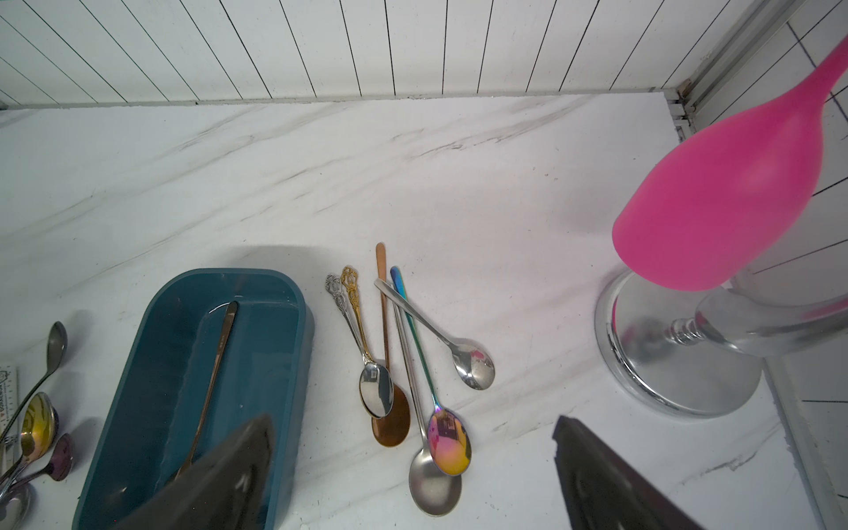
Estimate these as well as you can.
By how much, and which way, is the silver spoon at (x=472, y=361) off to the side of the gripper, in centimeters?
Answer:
Around 6.3 centimeters to the right.
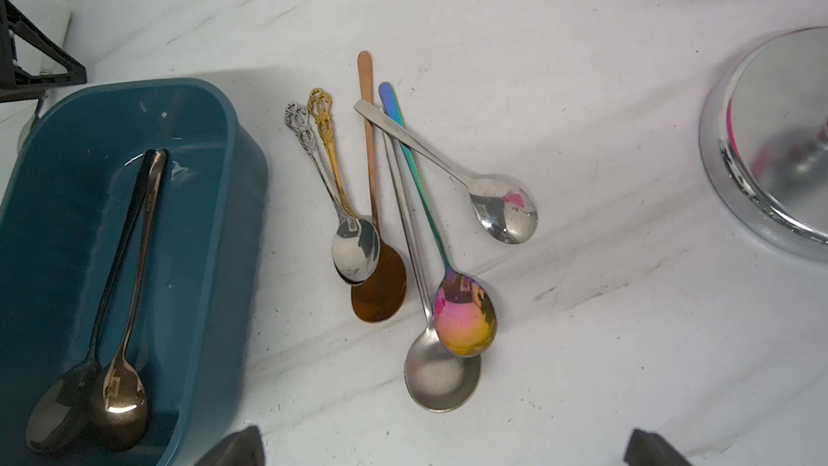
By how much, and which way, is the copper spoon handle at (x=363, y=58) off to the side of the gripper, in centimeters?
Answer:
Around 7.0 centimeters to the left.
